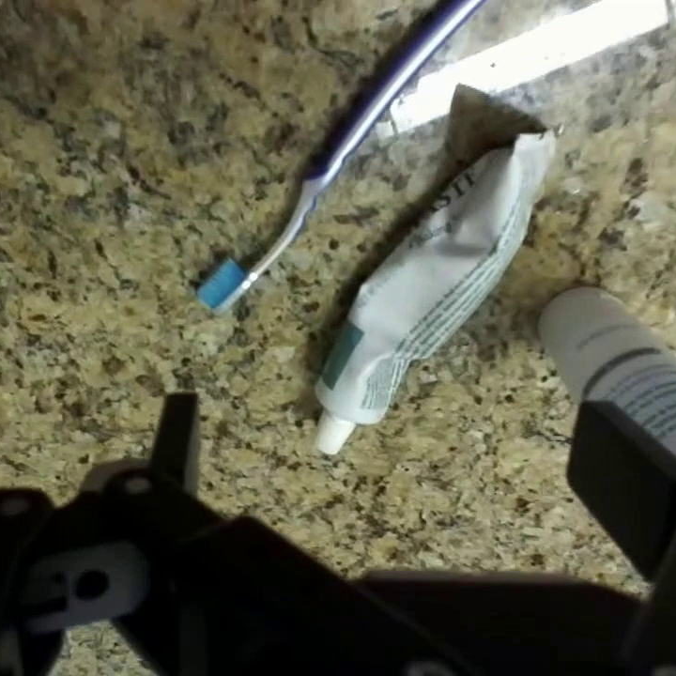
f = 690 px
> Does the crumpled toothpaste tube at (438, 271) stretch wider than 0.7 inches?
yes
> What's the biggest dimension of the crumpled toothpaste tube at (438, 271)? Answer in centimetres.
15 centimetres end to end.
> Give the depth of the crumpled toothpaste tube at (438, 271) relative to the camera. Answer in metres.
Approximately 0.28 metres.
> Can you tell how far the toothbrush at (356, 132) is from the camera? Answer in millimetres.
It's 269 millimetres away.
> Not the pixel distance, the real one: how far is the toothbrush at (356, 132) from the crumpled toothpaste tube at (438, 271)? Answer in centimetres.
That's roughly 6 centimetres.
